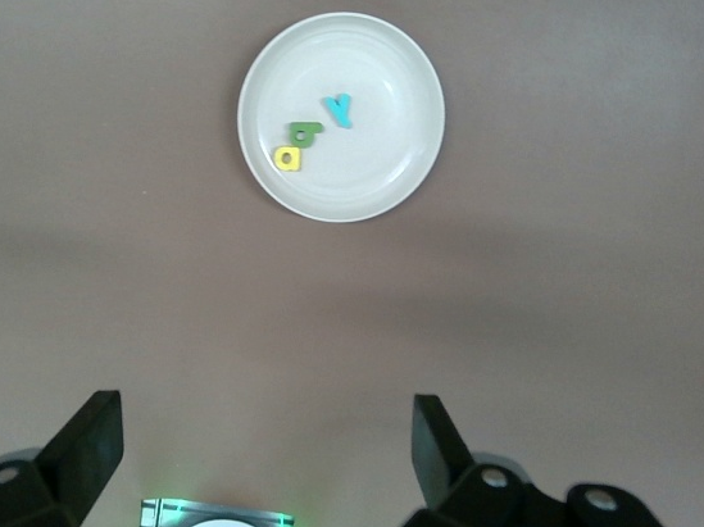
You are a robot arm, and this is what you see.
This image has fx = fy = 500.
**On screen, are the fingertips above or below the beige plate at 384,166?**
below

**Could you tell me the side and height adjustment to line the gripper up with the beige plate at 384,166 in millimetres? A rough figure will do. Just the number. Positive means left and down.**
[-95, -80]

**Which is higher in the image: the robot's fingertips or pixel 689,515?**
the robot's fingertips

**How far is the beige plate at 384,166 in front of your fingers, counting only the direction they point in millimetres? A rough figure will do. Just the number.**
352

